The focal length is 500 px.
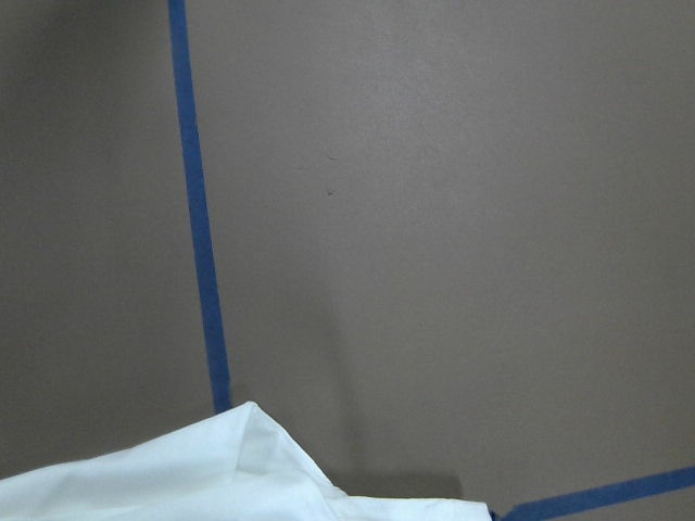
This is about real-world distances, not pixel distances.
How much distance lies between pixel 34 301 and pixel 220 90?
0.507ft

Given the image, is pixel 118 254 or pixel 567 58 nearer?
pixel 118 254

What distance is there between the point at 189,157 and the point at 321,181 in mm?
76

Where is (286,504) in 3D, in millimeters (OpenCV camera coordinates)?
(-29, 116, 236)

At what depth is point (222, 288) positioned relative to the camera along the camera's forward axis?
0.888ft

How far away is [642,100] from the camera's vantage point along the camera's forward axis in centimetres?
31.8

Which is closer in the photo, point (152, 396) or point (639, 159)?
point (152, 396)

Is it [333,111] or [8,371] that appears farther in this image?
[333,111]

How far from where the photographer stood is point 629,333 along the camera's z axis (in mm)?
281

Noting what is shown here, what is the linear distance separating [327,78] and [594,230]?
18.2cm

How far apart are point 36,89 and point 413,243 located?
0.766 feet

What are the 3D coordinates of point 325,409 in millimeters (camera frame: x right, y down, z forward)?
(-12, 78, 260)

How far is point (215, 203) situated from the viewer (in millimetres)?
281

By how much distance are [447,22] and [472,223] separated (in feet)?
0.44

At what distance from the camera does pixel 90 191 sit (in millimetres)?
277

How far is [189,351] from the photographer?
0.26 metres

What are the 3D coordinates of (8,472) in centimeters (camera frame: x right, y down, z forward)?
(-16.5, 10.4, 24.2)

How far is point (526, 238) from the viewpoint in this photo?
0.29 meters

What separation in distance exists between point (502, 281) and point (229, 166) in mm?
168

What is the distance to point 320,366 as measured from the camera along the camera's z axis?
265 millimetres

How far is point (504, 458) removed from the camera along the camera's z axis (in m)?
0.26
